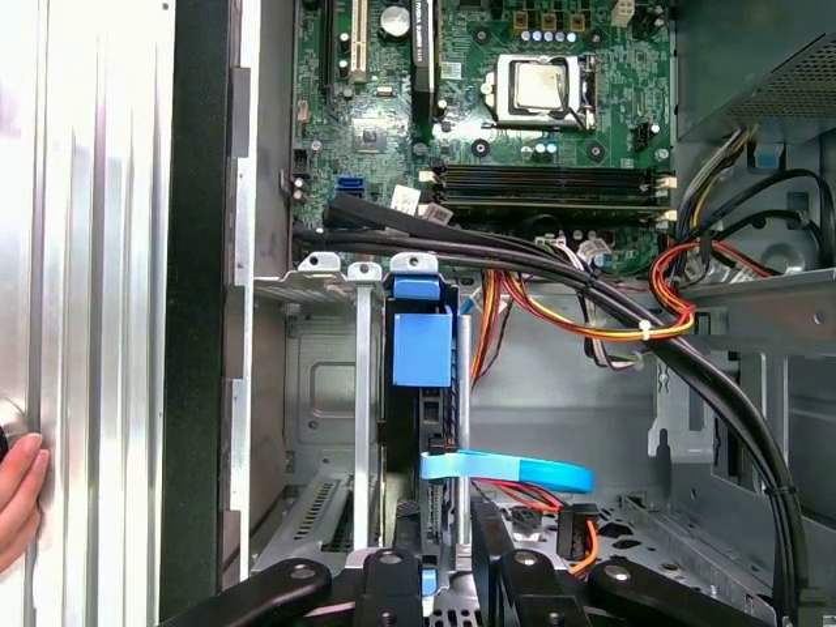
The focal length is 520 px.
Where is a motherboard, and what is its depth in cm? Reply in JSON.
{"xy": [517, 111], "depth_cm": 33.0}
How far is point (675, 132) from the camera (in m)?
0.348
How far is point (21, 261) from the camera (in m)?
0.343
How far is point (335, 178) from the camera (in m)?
0.331
